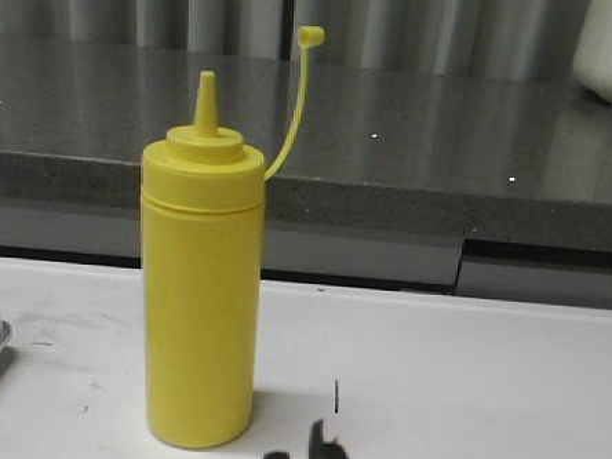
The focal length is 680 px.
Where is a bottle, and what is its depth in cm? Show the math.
Pixel: (204, 178)
Endpoints: (141, 216), (263, 239)
Apparent size = sqrt((263 - 141)^2 + (239 - 216)^2) = 124 px
Physical size ≈ 6.2 cm
Depth = focal length * physical size / apparent size = 680 * 6.2 / 124 = 34.0 cm
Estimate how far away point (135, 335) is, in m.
0.500
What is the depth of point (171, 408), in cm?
37.9
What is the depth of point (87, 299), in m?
0.543
